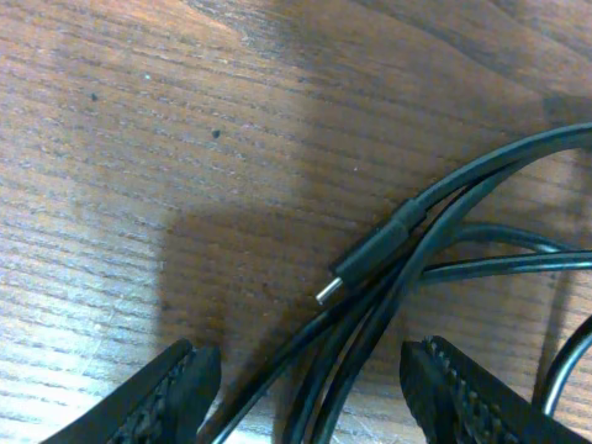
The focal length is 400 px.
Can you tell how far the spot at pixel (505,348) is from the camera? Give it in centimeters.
Around 10.5 cm.
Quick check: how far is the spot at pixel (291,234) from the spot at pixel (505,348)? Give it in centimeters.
Around 6.5 cm.
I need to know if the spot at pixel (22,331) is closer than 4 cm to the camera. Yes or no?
No.
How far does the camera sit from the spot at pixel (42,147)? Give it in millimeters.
Around 94 mm.
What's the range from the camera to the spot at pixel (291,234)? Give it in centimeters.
Around 9.9 cm.
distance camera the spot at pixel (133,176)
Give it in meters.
Around 0.095 m.
